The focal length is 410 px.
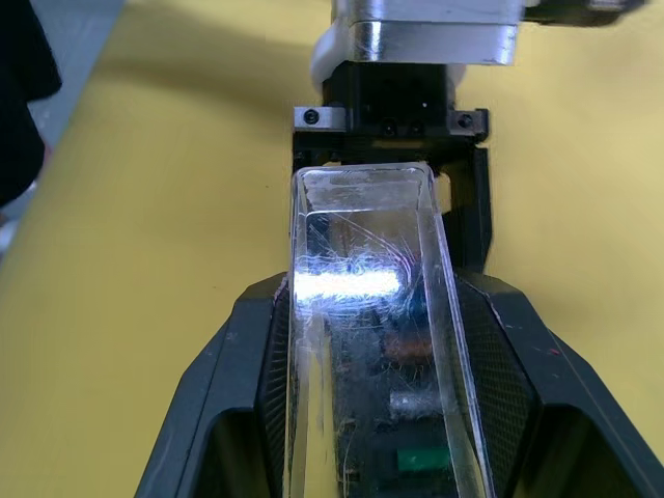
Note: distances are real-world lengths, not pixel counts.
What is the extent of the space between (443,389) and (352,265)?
0.111ft

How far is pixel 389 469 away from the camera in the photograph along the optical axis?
3.07 inches

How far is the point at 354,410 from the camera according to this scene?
0.083m

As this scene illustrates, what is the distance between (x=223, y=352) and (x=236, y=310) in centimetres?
1.0

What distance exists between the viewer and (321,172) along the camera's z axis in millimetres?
100

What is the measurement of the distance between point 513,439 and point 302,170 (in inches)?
2.77

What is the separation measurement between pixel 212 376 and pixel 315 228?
49 mm

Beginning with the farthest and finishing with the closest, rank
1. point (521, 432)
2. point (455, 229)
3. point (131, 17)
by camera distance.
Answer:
point (131, 17) → point (455, 229) → point (521, 432)

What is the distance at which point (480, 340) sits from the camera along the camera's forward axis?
74 millimetres

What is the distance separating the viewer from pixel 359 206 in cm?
10.5

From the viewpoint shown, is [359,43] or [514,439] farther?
[359,43]

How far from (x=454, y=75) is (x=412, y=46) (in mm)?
66

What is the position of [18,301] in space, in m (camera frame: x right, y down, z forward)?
(-0.121, 0.019, 0.158)

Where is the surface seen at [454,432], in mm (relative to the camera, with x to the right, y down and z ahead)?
(23, 34, 77)

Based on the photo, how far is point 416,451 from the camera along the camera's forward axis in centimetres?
7.8

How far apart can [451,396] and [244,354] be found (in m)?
0.042

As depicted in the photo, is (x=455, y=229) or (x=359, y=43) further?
(x=455, y=229)

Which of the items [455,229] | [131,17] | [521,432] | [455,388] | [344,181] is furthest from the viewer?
[131,17]

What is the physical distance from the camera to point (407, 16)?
0.088 metres

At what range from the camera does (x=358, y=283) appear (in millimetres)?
96

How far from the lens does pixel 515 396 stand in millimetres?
62

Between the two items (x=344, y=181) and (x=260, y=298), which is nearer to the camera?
(x=260, y=298)

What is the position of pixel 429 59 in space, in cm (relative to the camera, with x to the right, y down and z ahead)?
(2.3, -4.4, 9.4)
